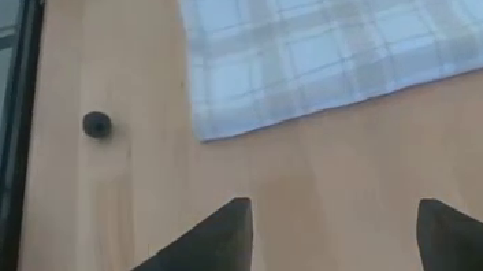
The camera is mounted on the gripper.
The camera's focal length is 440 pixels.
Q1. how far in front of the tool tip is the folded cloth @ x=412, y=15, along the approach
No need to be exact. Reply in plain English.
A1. Along the gripper's pointing direction, the folded cloth @ x=412, y=15 lies ahead of the fingertips by 29 centimeters.

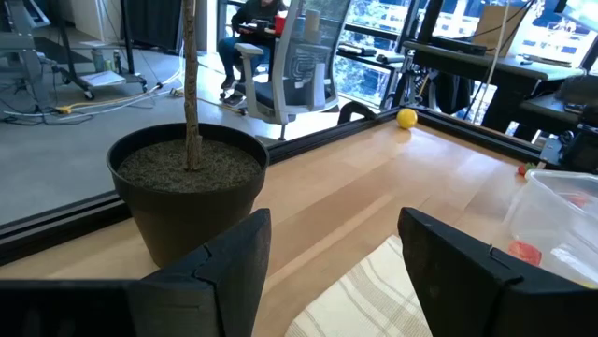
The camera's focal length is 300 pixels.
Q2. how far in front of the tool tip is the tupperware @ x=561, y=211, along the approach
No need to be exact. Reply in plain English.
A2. Along the gripper's pointing direction, the tupperware @ x=561, y=211 lies ahead of the fingertips by 18 centimeters.

